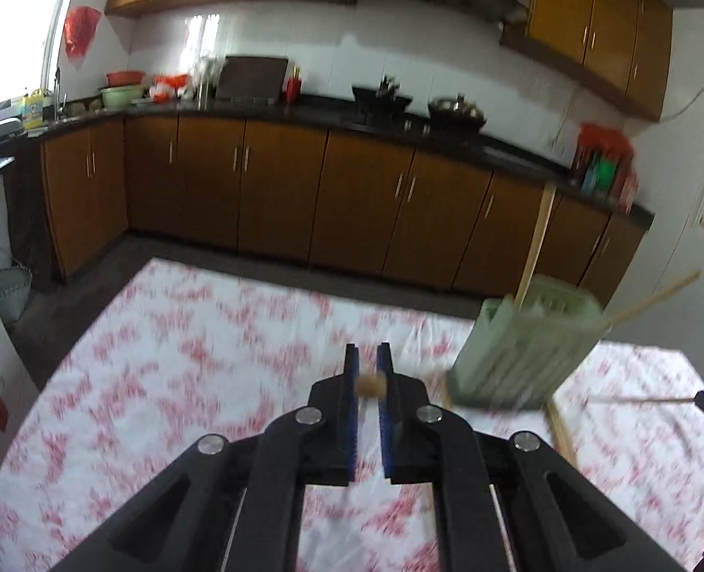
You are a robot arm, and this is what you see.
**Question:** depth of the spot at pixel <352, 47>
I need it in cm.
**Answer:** 141.2cm.

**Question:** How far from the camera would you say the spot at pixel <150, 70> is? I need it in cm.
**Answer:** 146.0cm.

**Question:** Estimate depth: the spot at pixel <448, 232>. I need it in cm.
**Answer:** 141.3cm.

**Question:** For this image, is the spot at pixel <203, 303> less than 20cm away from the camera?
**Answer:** No.

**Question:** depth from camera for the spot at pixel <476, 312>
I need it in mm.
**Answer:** 1546mm.

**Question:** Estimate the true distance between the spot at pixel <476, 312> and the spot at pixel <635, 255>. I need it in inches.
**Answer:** 45.0in.

